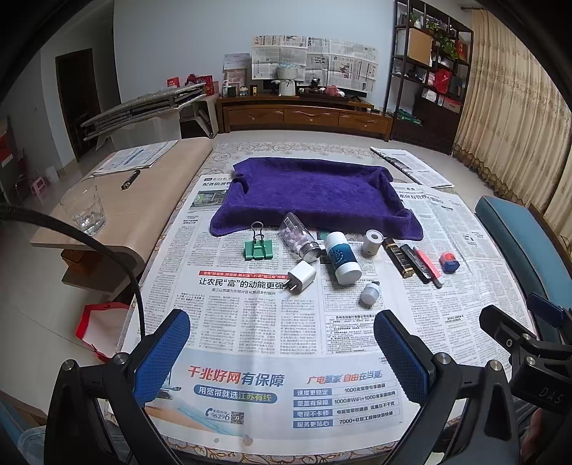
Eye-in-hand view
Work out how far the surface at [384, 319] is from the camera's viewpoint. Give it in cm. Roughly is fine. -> Approximately 9cm.
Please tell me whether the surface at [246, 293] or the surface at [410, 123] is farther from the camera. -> The surface at [410, 123] is deeper.
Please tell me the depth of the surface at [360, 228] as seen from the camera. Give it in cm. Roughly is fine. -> The camera is 36cm from the surface at [360, 228].
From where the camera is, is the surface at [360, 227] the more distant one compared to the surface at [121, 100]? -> No.
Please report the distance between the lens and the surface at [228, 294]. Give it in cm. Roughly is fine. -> That's 29cm.
